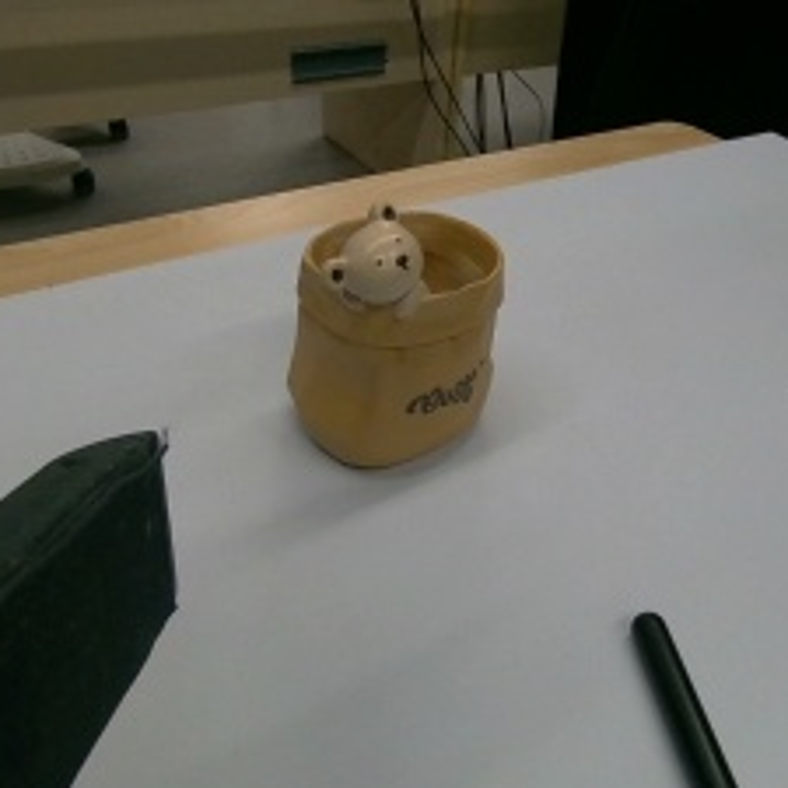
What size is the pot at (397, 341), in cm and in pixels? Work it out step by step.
Actual span ~ 10.5 cm
Opposite edges: (381, 466), (408, 212)
Apparent span = sqrt((408 - 381)**2 + (466 - 212)**2) = 255 px
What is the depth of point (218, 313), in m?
0.386
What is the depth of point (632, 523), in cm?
29.7
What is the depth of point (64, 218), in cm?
170.1
